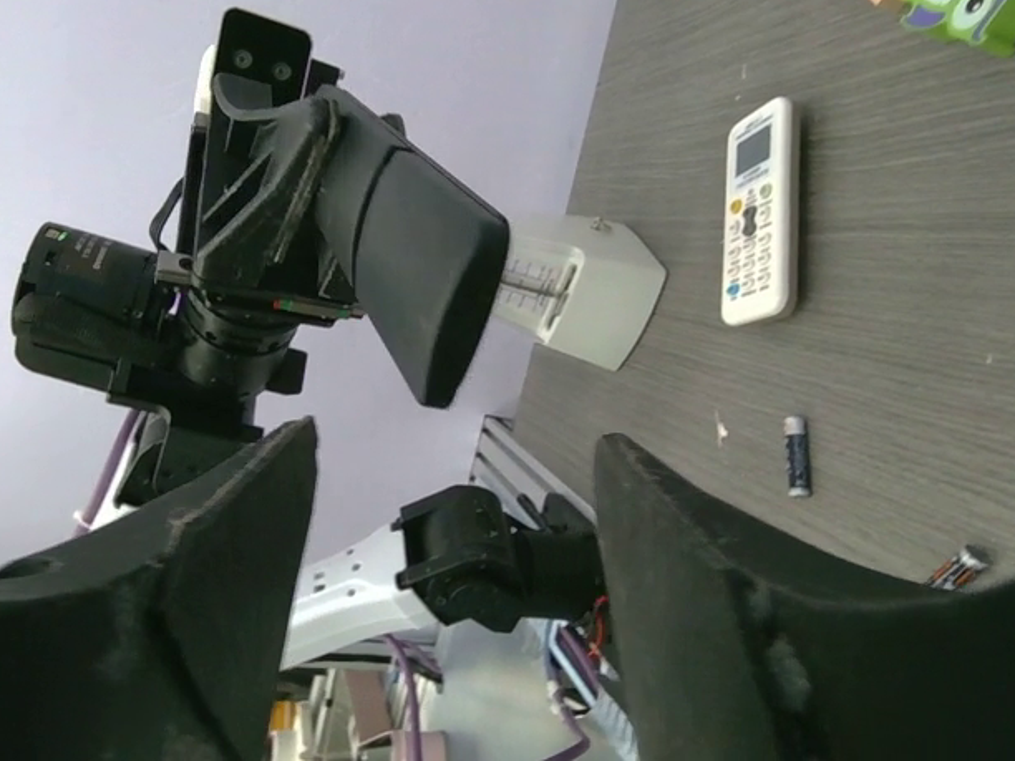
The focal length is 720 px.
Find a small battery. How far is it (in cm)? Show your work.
Location: (796, 433)
Edge pixels: (795, 416), (800, 496)
Size in pixels = √((800 − 795)² + (496 − 416)²) = 80 px
Real size ≈ 4.2 cm
Depth = focal length × real size ÷ size in pixels = 720 × 4.2 ÷ 80 = 37.8 cm
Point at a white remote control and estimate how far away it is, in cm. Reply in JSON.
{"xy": [763, 143], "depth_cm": 41.6}
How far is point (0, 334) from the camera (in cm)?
67.0
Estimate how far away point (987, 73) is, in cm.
31.5
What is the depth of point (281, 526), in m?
0.124
